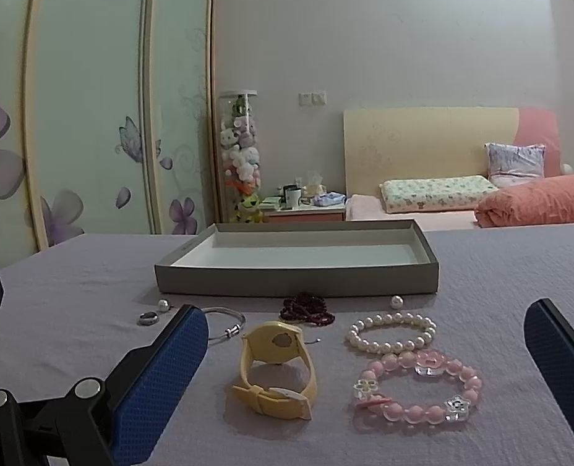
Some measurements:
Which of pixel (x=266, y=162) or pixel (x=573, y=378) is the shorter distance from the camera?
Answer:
pixel (x=573, y=378)
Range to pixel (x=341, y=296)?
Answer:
408 millimetres
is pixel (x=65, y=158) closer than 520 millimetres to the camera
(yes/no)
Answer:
no
